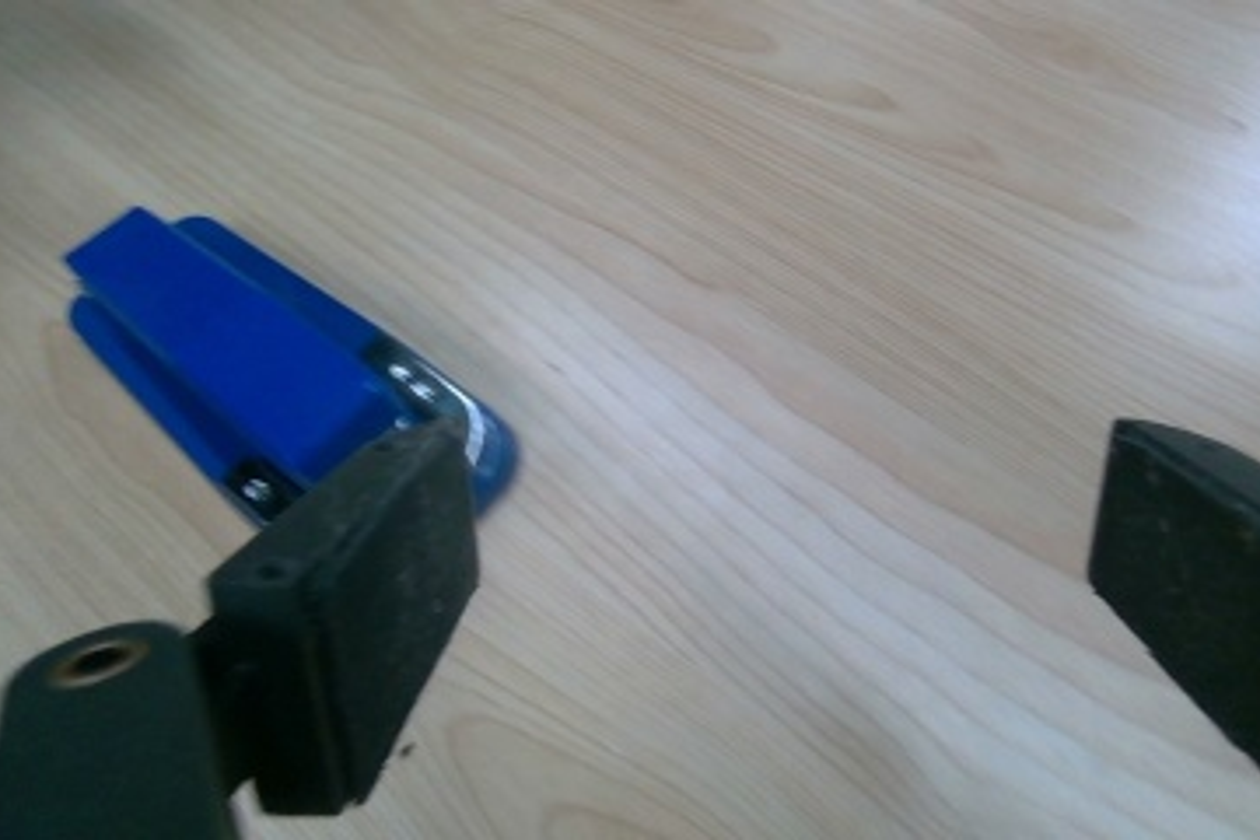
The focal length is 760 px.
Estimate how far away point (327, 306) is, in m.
0.207
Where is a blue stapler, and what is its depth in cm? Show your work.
Pixel: (274, 379)
Opposite edges: (211, 477), (335, 303)
Apparent size = sqrt((335 - 211)^2 + (477 - 303)^2) = 214 px
Physical size ≈ 5.4 cm
Distance from the camera = focal length * physical size / apparent size = 760 * 5.4 / 214 = 19.2 cm
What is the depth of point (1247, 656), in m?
0.072
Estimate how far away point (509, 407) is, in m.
0.207
